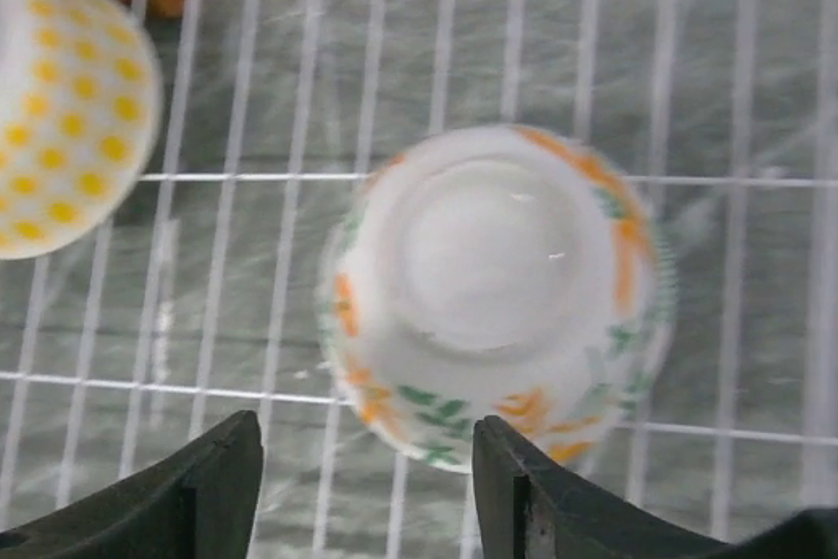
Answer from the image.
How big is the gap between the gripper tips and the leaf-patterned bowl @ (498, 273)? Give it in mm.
That's about 55 mm.

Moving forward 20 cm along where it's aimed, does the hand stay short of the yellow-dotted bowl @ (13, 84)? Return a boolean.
false

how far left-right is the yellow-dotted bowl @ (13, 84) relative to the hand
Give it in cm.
Roughly 12.7 cm to the left for the yellow-dotted bowl @ (13, 84).

